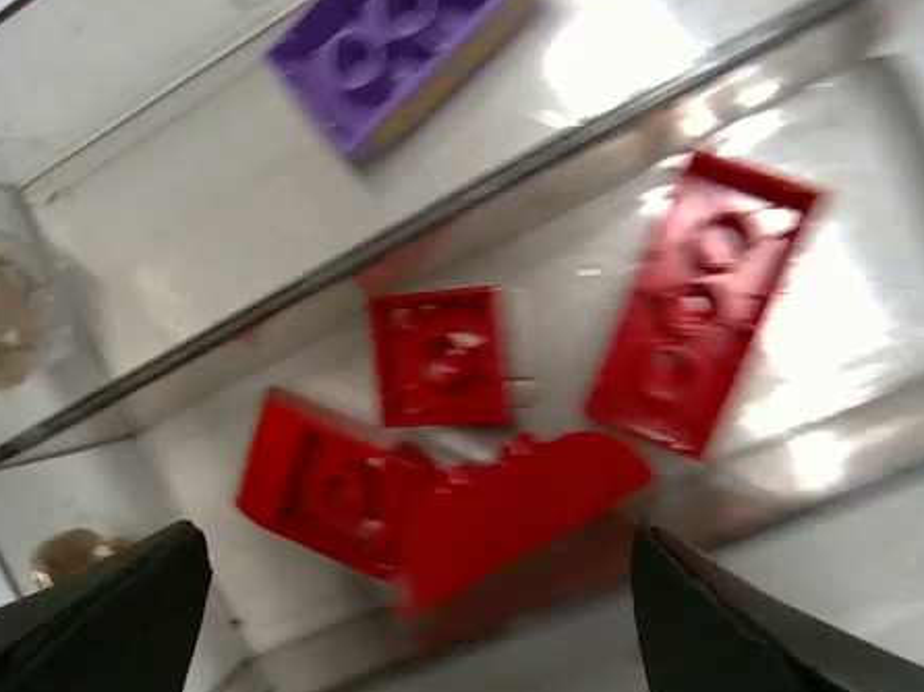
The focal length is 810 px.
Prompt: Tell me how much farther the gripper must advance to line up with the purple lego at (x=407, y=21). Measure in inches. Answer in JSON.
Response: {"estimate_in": 4.4}

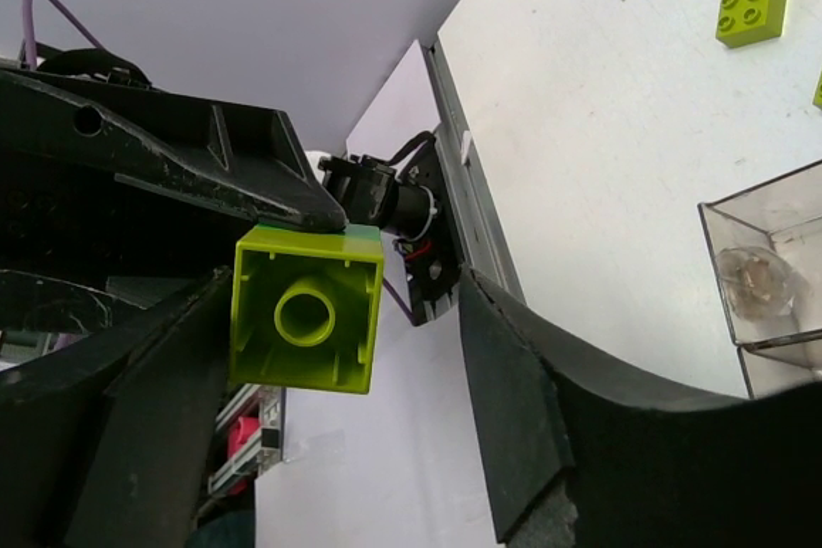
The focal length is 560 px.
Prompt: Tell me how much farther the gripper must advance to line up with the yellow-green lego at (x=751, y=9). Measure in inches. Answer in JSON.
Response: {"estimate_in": 9.7}

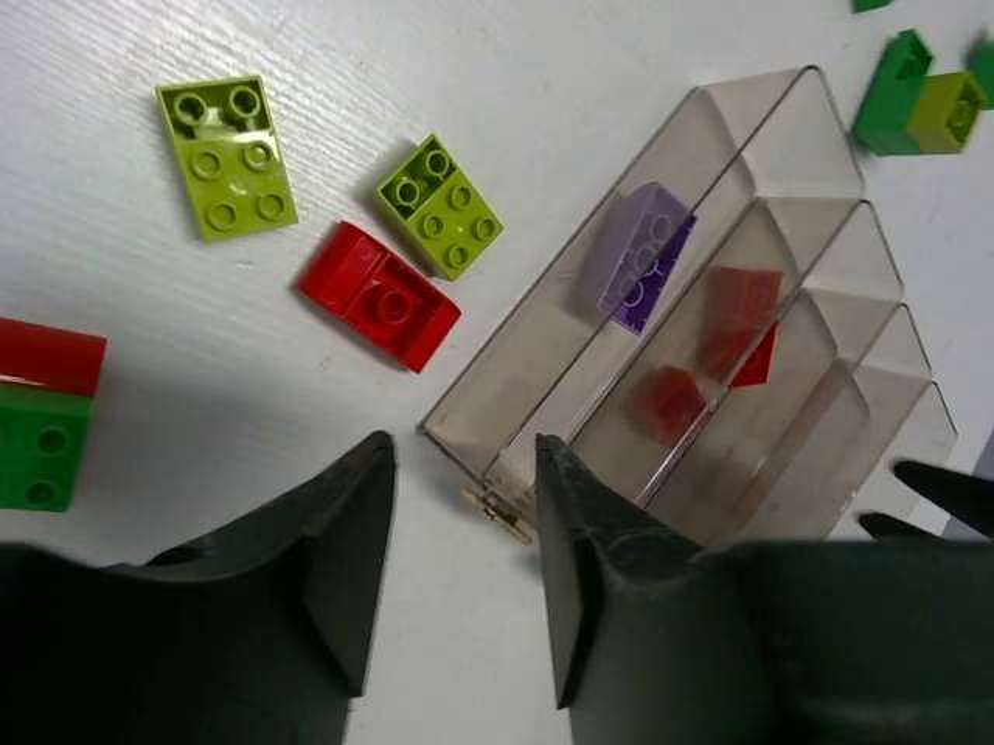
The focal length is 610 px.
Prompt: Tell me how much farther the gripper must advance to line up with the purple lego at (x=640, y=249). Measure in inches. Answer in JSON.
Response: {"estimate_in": 5.6}

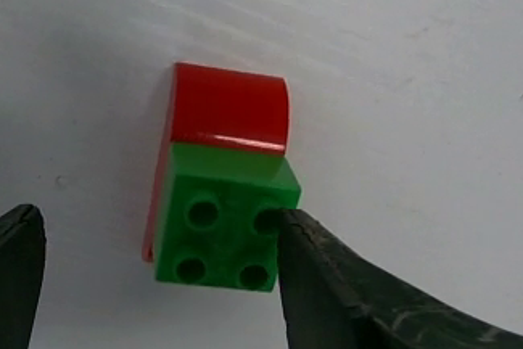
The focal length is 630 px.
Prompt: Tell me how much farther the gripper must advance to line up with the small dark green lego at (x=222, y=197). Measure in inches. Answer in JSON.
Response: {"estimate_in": 0.2}

